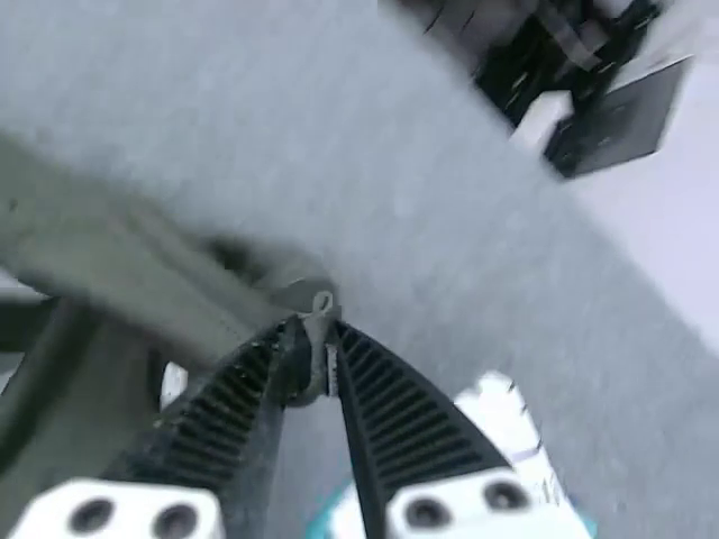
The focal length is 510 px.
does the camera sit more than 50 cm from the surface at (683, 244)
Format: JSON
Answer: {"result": true}
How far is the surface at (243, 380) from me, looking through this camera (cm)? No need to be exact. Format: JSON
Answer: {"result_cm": 11}
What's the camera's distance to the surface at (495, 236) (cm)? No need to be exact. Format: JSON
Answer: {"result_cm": 35}
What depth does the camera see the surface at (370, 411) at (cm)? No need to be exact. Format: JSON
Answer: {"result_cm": 10}
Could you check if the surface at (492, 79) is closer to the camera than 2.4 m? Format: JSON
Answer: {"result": true}
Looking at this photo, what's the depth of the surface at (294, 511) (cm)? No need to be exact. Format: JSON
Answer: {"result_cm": 28}
